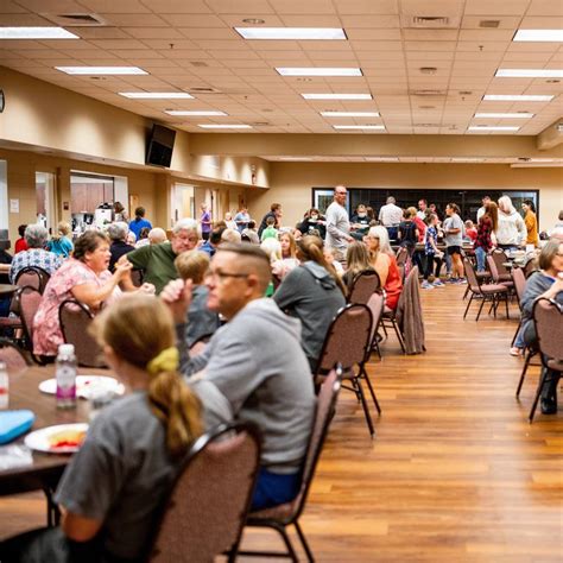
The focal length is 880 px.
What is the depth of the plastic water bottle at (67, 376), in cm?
293.6
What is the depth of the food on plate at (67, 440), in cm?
247.3
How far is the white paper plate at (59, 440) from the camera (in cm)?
246.7
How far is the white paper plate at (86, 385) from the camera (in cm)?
313.5
